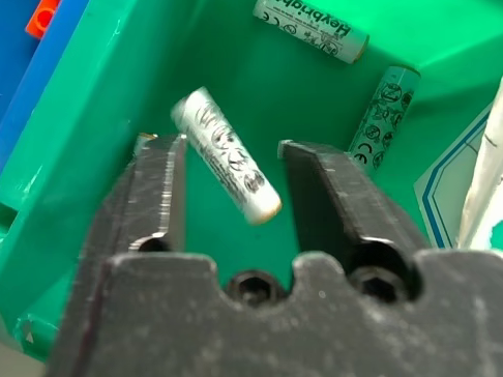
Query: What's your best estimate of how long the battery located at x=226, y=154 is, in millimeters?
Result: 48
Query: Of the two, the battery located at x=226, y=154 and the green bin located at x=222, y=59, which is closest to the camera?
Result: battery
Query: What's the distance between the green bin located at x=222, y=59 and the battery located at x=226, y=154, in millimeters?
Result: 69
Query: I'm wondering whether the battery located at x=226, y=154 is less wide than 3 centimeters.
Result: Yes.
